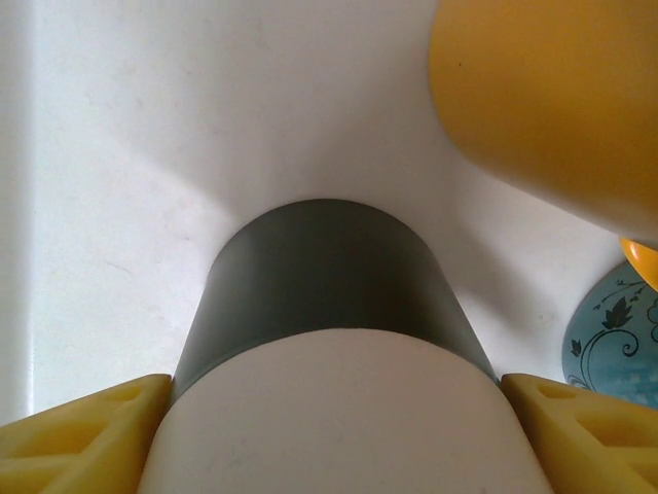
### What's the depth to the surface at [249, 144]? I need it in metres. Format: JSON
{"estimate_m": 0.124}

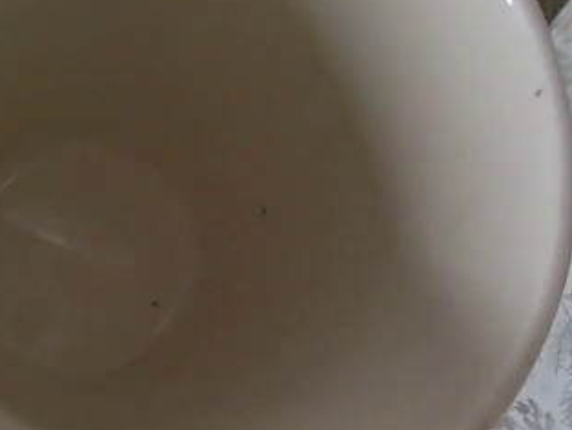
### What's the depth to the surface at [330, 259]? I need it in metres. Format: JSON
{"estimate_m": 0.106}

